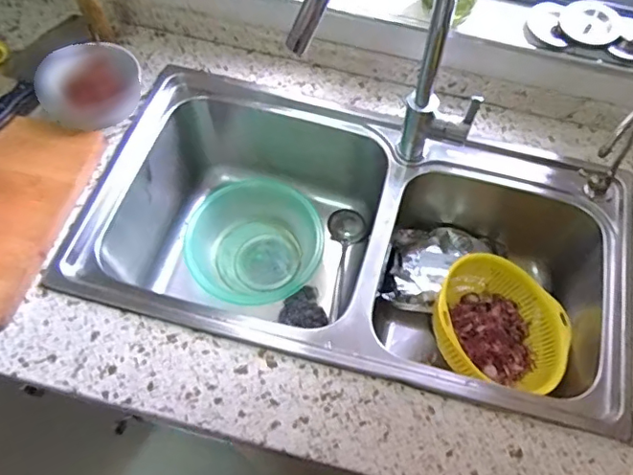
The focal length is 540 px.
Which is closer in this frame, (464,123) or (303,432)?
(303,432)

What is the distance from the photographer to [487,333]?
2.542ft

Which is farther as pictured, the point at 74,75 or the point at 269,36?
the point at 269,36

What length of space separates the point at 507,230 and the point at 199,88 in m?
0.58

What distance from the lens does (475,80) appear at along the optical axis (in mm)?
829

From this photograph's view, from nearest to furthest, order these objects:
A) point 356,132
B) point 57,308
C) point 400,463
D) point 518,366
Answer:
point 400,463
point 57,308
point 518,366
point 356,132

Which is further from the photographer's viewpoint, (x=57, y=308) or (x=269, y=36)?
(x=269, y=36)

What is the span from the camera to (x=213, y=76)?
887 millimetres

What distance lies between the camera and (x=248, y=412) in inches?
25.10

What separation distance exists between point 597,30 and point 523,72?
0.11m

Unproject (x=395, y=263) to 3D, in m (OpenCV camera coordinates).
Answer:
(0.131, 0.043, 0.887)

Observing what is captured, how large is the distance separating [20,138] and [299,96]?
1.325 feet

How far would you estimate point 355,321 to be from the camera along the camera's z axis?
69.7 centimetres

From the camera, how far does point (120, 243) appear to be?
82.5cm

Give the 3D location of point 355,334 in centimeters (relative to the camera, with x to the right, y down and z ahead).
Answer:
(5.0, 12.3, 68.6)

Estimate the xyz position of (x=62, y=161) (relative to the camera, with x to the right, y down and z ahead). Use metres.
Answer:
(-0.346, -0.104, 0.771)

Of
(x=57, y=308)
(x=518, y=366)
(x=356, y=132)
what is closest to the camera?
(x=57, y=308)

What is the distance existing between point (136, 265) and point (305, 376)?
14.86 inches

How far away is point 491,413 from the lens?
2.062 feet

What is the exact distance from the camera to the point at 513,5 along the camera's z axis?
0.78 m

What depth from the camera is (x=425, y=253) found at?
0.89 meters

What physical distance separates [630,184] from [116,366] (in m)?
0.75

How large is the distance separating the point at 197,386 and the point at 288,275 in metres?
0.33
